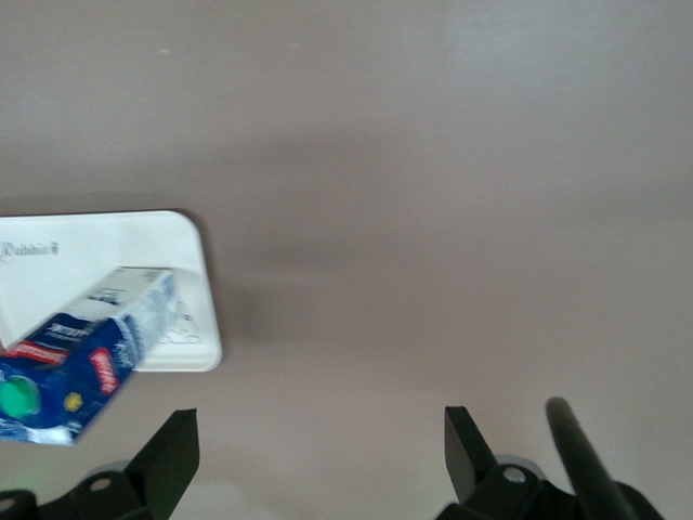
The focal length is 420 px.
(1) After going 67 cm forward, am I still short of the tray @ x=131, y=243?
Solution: No
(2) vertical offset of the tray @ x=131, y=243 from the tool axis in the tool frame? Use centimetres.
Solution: For the arm to point straight at the tray @ x=131, y=243, its up/down shift in the end effector's frame is 4.2 cm up.
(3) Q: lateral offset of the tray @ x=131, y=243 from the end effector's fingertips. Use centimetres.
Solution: About 24.8 cm to the left.
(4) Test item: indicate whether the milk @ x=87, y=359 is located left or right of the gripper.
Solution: Hmm, left.
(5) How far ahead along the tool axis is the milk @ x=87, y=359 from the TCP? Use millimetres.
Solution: About 201 mm.
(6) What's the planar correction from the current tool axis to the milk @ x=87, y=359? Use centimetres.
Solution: Move 21.9 cm to the left and 5.0 cm down.
